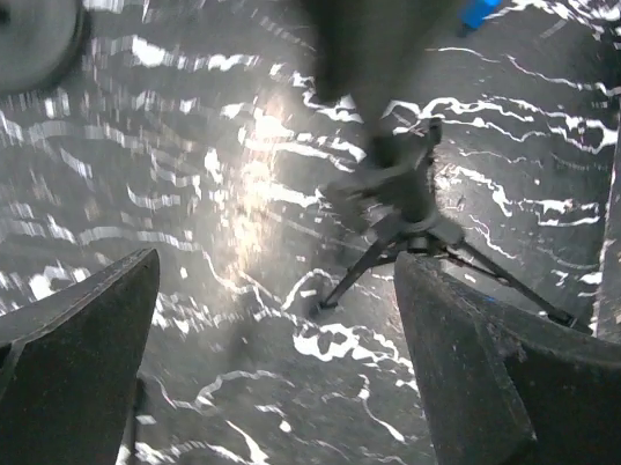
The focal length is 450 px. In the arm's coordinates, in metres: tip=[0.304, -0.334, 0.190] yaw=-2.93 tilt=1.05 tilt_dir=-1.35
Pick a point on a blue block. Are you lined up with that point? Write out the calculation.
Blue block: pixel (487, 7)
Spot straight below the gripper: (283, 276)
Gap right in the image ≈ 0.146 m
Gap up in the image ≈ 0.189 m
Image right, in the arm's axes = (cos(yaw), sin(yaw)) = (cos(-2.93), sin(-2.93)) = (-0.978, -0.210)
Image up, in the arm's axes = (-sin(yaw), cos(yaw)) = (0.210, -0.978)
Move = gap right × image right + gap up × image up = 0.146 × (-0.978, -0.210) + 0.189 × (0.210, -0.978) = (-0.103, -0.216) m
New position = tip + move = (0.304, -0.334) + (-0.103, -0.216) = (0.201, -0.550) m
Distance to move = √((-0.103)² + (-0.216)²) = 0.239 m
Lined up (within 0.02 m)? 0.239 ≥ 0.02, so no
